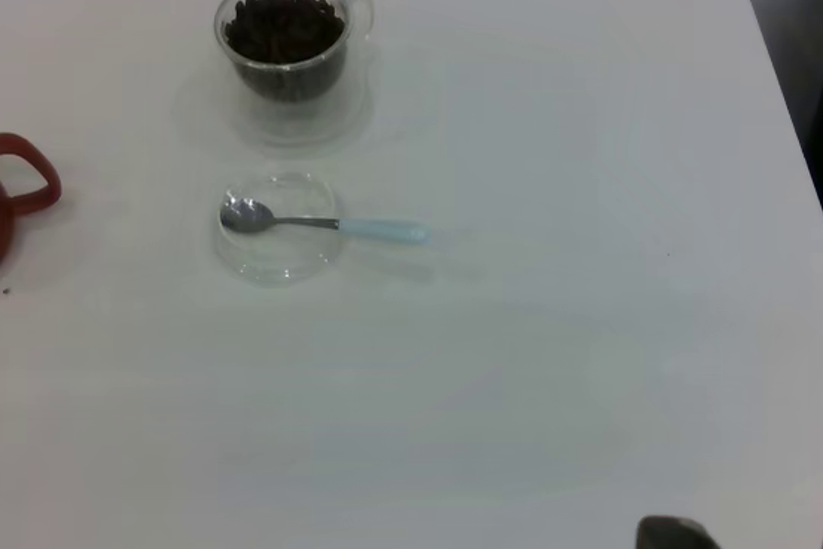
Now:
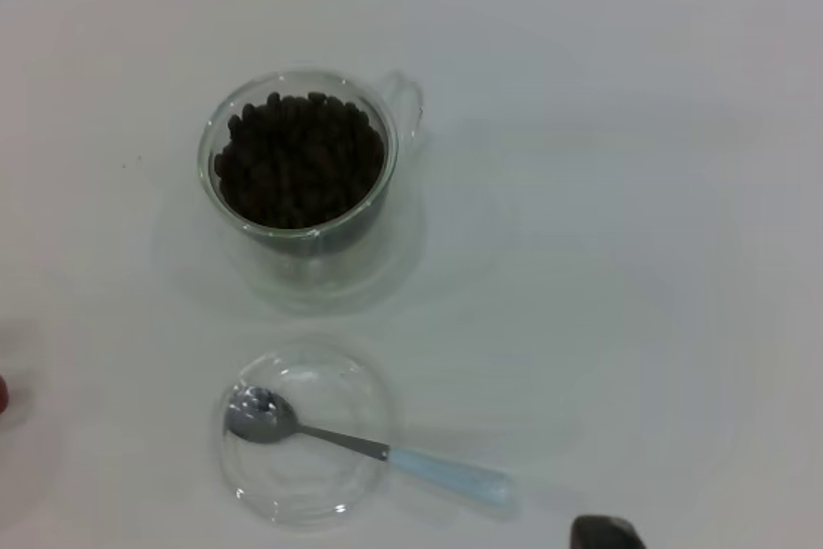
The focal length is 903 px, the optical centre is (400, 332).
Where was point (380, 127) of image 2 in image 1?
[342, 11]
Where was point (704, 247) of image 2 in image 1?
[571, 119]
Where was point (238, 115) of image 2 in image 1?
[243, 1]
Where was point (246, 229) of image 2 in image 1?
[244, 64]
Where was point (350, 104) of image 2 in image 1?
[322, 0]
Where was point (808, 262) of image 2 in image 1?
[643, 128]
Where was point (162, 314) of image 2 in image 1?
[175, 154]
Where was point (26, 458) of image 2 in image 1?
[68, 241]
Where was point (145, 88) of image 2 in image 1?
[167, 14]
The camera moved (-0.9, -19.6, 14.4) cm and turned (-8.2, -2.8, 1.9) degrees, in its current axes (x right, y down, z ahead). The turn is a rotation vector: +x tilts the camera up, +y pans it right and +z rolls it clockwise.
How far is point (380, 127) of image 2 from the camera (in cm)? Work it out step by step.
Match in image 1: (342, 11)
Lens distortion: small
Corrected for the turn = (342, 11) rotated by (8.2, 2.8, -1.9) degrees = (370, -141)
Parallax in y = -141 − 127 = -268 px
Pixels from centre = -141 − 332 = -473 px
Depth = (focal length × move down − pixels from centre × move ahead) / parallax = (903 × (-19.6) − (-473) × 14.4) / (-268) = (-17698.8 − (-6811.2)) / (-268) = -10887.6 / (-268) = 40.6 cm
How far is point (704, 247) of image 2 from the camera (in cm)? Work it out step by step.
Match in image 1: (571, 119)
Lens distortion: small
Corrected for the turn = (571, 119) rotated by (8.2, 2.8, -1.9) degrees = (617, -33)
Parallax in y = -33 − 247 = -280 px
Pixels from centre = -33 − 332 = -365 px
Depth = (focal length × move down − pixels from centre × move ahead) / parallax = (903 × (-19.6) − (-365) × 14.4) / (-280) = (-17698.8 − (-5256)) / (-280) = -12442.8 / (-280) = 44.4 cm
